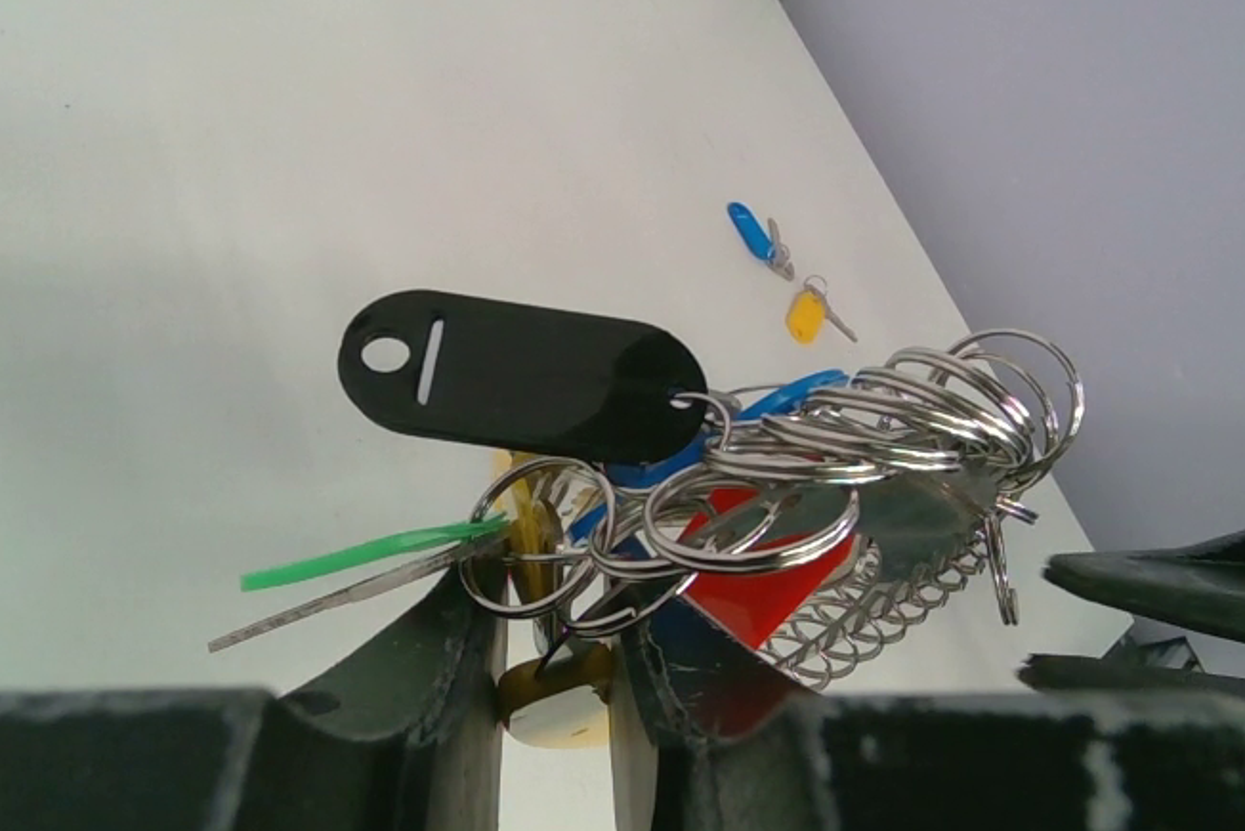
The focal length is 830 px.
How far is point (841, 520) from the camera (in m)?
0.125
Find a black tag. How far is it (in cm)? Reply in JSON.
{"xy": [535, 381], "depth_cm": 11.8}
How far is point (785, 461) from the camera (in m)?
0.127
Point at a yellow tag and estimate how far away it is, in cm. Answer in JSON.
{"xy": [806, 318], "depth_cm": 54.8}
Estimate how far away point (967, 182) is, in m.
0.739
